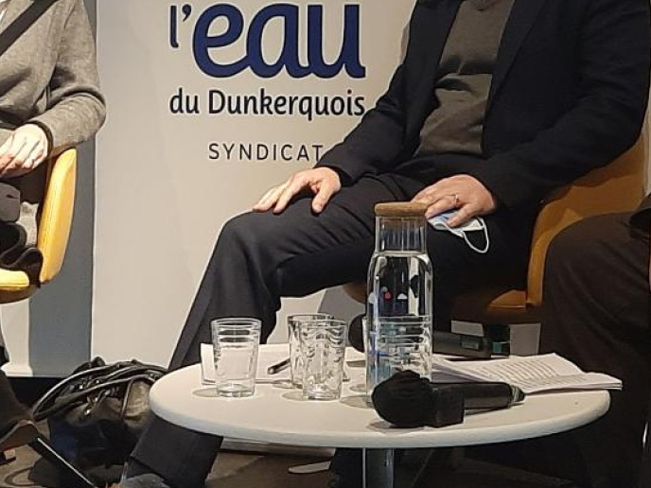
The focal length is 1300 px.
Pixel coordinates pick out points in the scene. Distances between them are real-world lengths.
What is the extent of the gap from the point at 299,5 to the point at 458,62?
67cm

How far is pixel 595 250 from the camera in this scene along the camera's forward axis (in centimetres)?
248

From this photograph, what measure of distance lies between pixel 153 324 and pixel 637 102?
153cm

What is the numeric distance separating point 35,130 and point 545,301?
1255mm

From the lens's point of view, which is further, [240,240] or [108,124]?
[108,124]

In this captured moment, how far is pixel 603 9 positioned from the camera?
281cm

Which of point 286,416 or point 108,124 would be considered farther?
point 108,124

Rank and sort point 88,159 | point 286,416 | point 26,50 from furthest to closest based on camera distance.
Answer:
point 88,159, point 26,50, point 286,416

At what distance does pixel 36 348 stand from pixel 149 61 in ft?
3.21

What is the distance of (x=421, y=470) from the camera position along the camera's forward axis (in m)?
2.77

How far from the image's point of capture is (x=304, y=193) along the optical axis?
113 inches

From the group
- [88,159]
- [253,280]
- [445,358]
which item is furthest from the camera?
[88,159]

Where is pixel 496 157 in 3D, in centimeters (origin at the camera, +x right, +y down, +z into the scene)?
(36, -18, 275)

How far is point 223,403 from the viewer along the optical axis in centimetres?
190

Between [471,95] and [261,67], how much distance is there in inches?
30.2

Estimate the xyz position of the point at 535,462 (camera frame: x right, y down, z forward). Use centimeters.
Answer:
(39, 41, 245)

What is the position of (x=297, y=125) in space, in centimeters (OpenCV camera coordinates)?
(-8, -32, 353)

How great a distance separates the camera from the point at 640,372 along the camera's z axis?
2420 millimetres

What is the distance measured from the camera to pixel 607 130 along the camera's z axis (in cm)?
271

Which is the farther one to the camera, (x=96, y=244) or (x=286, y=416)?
(x=96, y=244)

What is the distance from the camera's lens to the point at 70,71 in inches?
126

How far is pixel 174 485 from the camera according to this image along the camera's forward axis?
240 cm

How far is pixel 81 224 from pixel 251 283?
1.51 meters
